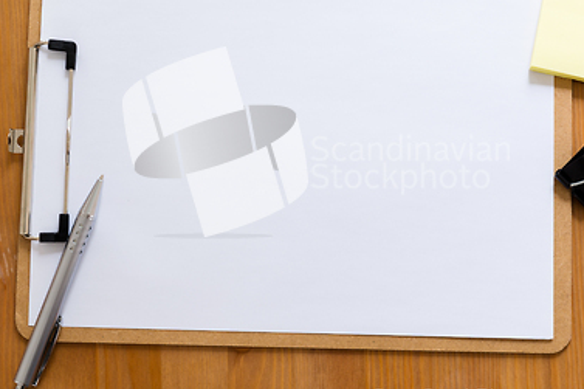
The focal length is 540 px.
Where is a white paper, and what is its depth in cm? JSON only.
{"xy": [364, 140], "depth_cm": 31.6}
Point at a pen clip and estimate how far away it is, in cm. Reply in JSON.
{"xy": [48, 349], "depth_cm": 30.8}
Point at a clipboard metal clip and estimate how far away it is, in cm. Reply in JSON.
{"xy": [28, 138], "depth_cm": 31.2}
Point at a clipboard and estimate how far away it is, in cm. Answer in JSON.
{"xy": [322, 338], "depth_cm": 31.1}
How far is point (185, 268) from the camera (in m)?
0.313
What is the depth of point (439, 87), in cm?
31.5
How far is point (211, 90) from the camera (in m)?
0.316
